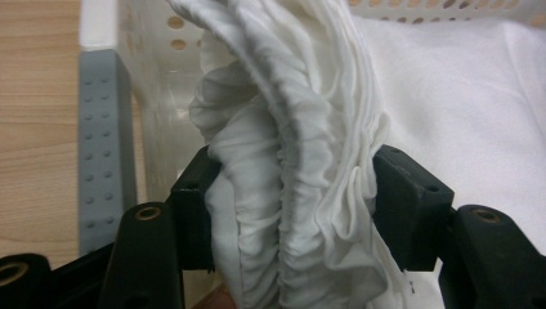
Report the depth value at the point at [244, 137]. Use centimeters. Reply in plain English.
The point at [244, 137] sits 7.6 centimeters from the camera.

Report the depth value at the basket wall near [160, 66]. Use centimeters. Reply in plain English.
The basket wall near [160, 66] sits 17.1 centimeters from the camera.

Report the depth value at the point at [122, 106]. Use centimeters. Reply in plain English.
The point at [122, 106] sits 8.5 centimeters from the camera.

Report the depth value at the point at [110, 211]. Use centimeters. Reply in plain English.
The point at [110, 211] sits 7.0 centimeters from the camera.

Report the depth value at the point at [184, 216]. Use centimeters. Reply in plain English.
The point at [184, 216] sits 7.2 centimeters from the camera.

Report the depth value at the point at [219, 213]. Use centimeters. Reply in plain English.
The point at [219, 213] sits 7.3 centimeters from the camera.

